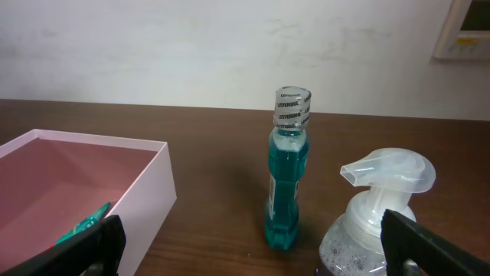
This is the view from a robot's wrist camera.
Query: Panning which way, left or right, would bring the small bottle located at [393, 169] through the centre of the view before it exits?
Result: Right
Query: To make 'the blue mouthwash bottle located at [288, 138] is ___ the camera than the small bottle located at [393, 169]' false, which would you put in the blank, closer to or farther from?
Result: Closer to
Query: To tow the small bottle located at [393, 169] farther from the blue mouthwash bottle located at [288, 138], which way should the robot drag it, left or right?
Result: Right
